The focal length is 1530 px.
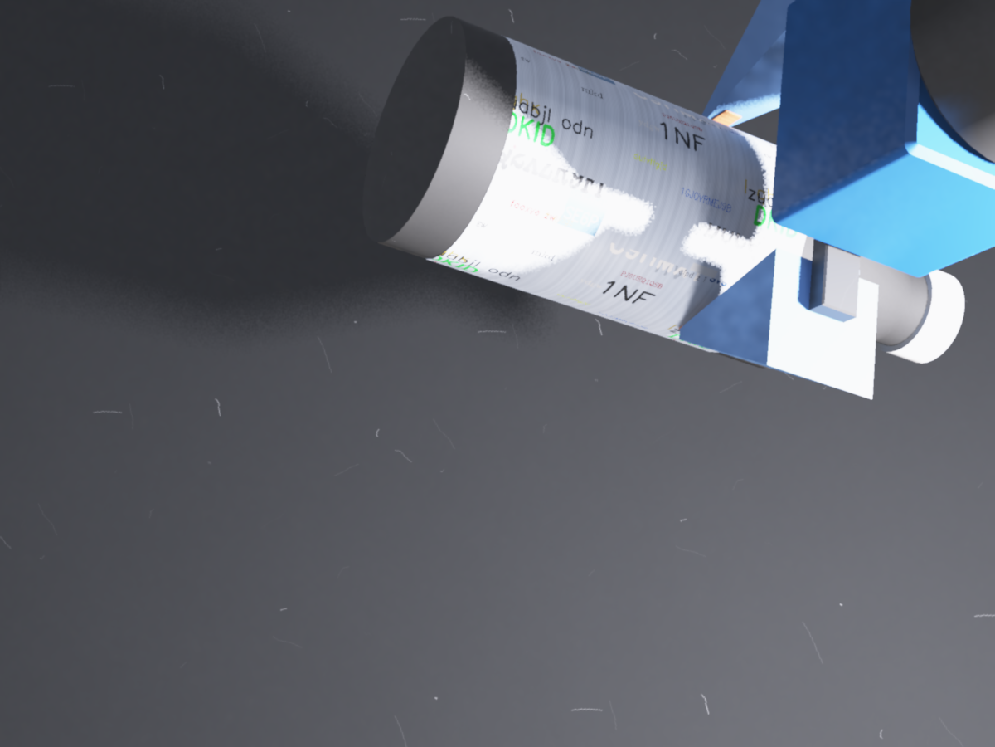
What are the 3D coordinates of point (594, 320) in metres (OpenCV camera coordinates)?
(0.047, -0.025, 0.735)

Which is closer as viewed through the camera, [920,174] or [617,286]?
[920,174]

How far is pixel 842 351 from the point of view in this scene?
382 mm

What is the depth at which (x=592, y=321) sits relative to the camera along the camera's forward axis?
735 mm

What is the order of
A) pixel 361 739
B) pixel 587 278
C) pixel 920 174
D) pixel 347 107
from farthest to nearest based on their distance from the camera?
pixel 347 107 → pixel 361 739 → pixel 587 278 → pixel 920 174

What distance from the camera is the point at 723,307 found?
1.340 ft

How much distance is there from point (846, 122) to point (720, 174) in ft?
0.235

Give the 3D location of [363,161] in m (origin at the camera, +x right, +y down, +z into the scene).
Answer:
(-0.067, -0.107, 0.769)

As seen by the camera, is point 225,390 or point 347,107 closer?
point 225,390

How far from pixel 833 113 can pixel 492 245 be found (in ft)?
0.321

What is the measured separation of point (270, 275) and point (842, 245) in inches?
16.37

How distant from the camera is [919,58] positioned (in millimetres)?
332

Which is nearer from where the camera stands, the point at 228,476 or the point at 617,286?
the point at 617,286

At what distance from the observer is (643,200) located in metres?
0.411

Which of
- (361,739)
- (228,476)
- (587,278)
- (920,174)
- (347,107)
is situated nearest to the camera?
(920,174)

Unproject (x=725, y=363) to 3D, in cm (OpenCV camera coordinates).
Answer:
(10.9, -0.5, 72.7)

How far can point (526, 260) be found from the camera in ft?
1.356

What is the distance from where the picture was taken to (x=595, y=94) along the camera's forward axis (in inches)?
16.23

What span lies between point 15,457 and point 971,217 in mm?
491

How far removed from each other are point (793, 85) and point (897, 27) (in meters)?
0.038

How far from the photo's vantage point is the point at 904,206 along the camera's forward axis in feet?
1.163

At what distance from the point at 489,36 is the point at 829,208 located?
10.5cm

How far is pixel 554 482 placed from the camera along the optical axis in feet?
2.308
